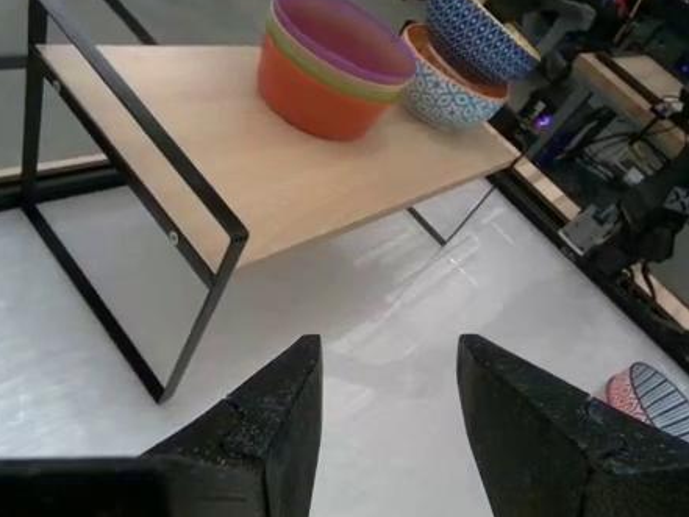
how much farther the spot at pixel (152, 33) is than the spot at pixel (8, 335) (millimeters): 1820
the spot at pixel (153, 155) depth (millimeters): 293
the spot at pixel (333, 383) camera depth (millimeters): 436
